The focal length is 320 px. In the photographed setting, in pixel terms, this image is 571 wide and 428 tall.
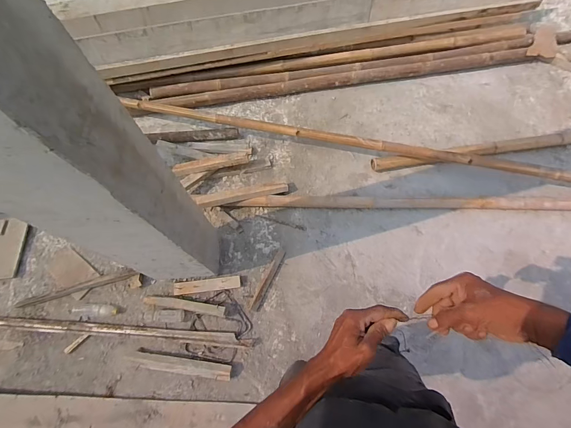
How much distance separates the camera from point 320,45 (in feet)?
6.547

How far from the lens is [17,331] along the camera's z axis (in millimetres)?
1571

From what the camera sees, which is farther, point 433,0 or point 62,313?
point 433,0

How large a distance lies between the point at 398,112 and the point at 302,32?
0.744 metres

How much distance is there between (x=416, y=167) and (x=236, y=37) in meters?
1.242

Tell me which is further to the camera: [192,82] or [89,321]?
[192,82]

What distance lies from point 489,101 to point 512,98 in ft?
0.506

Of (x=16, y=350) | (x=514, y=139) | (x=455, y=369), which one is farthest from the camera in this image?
(x=514, y=139)

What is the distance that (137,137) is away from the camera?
30.03 inches

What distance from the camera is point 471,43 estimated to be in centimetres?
206.9

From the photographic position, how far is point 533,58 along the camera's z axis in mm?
2022

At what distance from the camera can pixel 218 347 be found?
1484mm

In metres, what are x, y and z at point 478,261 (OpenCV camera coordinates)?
(0.953, 0.236, 1.592)

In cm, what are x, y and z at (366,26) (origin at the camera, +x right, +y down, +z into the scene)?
(49.1, -113.8, 194.8)

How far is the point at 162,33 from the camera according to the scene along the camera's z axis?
1726mm

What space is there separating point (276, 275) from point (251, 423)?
113.4 cm

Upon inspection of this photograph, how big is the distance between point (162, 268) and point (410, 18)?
1.995 metres

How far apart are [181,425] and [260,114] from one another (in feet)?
5.422

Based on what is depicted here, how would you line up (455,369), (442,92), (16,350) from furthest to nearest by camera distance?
(442,92) → (16,350) → (455,369)

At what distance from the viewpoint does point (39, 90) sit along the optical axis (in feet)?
1.519

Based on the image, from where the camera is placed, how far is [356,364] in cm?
44.4

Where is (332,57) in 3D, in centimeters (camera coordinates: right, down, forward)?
(29.8, -99.3, 204.6)

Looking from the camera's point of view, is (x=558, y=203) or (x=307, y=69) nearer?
(x=558, y=203)
